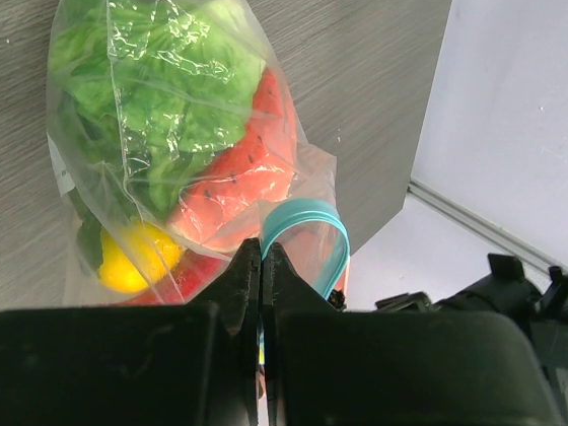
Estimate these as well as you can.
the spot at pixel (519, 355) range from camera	3.3 cm
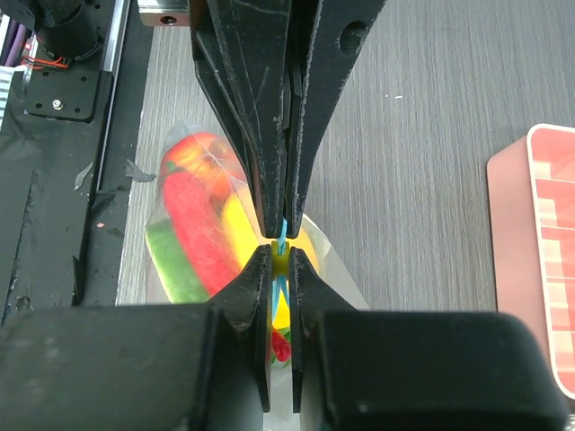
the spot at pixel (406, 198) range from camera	45.8 cm
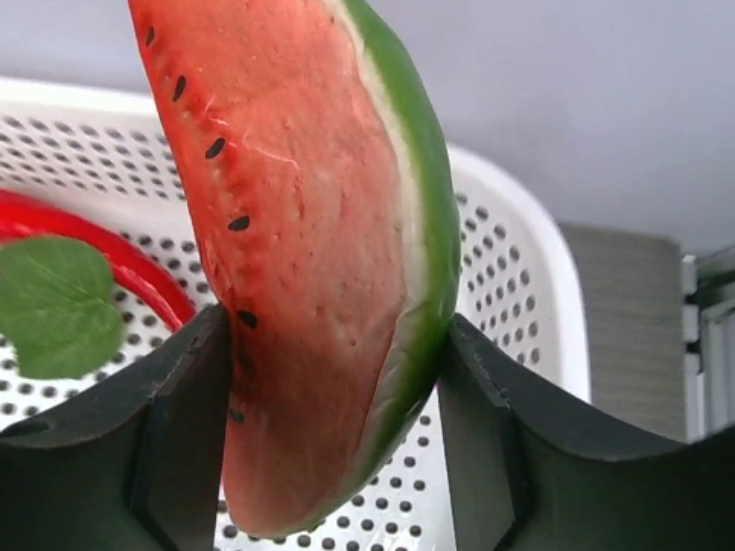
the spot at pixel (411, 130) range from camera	11.0 cm
